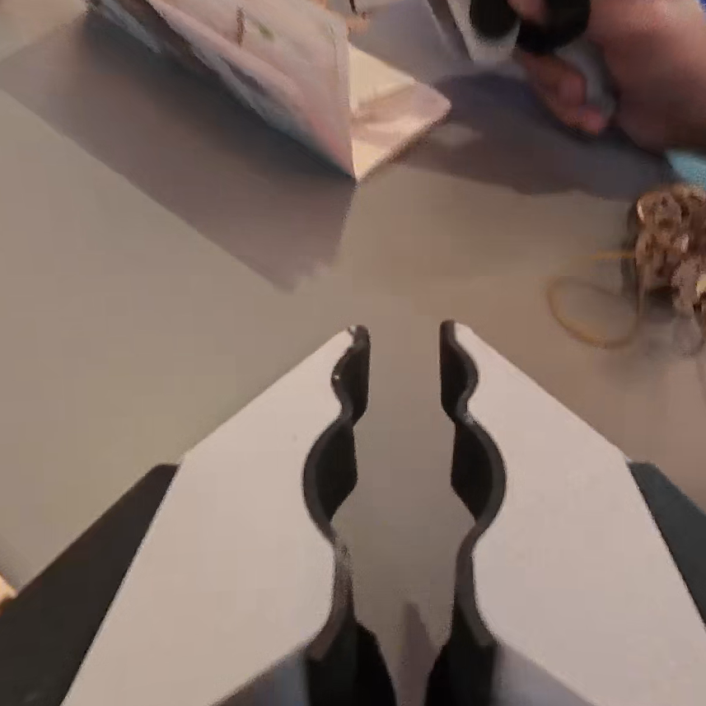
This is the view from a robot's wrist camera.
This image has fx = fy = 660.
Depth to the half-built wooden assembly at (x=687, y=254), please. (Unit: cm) 28.4 centimeters
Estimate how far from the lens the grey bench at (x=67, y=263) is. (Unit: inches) 10.0 inches
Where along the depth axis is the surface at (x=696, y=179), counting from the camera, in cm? 37.4 centimeters
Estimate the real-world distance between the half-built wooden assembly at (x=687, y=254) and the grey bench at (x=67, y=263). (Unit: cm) 25.2 centimeters
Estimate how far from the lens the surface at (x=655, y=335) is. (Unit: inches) 11.4 inches
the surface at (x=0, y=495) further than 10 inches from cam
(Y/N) N
